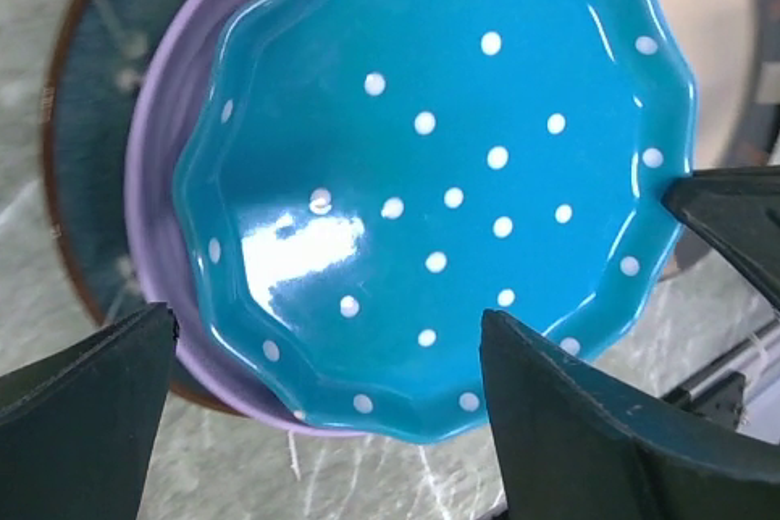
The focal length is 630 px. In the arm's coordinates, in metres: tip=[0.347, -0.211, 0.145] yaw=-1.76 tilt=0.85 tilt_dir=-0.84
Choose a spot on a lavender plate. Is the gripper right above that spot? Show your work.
Lavender plate: pixel (155, 202)
Where the gripper would land: (213, 258)
Error right in the picture ≈ -0.016 m
Error up in the picture ≈ 0.018 m
Picture right, in the arm's axes = (cos(yaw), sin(yaw)) = (cos(-1.76), sin(-1.76)) = (-0.188, -0.982)
Picture up, in the arm's axes = (-sin(yaw), cos(yaw)) = (0.982, -0.188)
Move = error right * picture right + error up * picture up = -0.016 * (-0.188, -0.982) + 0.018 * (0.982, -0.188) = (0.021, 0.012) m
Goal = tip + move = (0.347, -0.211) + (0.021, 0.012) = (0.368, -0.199) m
Length of the move = sqrt(0.021^2 + 0.012^2) = 0.024 m
Lined up (within 0.02 m)? 0.024 >= 0.02, so no
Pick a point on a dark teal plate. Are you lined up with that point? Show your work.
Dark teal plate: pixel (96, 97)
Where the gripper would land: (213, 258)
Error right in the picture ≈ -0.019 m
Error up in the picture ≈ 0.049 m
Picture right, in the arm's axes = (cos(yaw), sin(yaw)) = (cos(-1.76), sin(-1.76)) = (-0.188, -0.982)
Picture up, in the arm's axes = (-sin(yaw), cos(yaw)) = (0.982, -0.188)
Move = error right * picture right + error up * picture up = -0.019 * (-0.188, -0.982) + 0.049 * (0.982, -0.188) = (0.052, 0.009) m
Goal = tip + move = (0.347, -0.211) + (0.052, 0.009) = (0.399, -0.202) m
Length of the move = sqrt(0.052^2 + 0.009^2) = 0.053 m
Lined up (within 0.02 m)? 0.053 >= 0.02, so no
